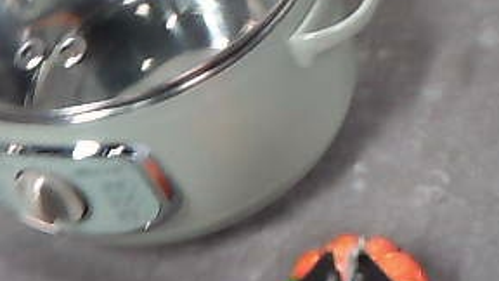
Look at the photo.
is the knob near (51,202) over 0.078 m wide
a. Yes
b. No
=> b. No
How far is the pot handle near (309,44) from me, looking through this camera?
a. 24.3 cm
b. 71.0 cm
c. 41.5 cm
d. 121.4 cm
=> c. 41.5 cm
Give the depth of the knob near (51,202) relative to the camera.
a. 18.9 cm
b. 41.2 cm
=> b. 41.2 cm
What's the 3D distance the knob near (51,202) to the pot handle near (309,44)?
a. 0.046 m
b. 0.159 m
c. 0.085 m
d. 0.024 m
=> b. 0.159 m
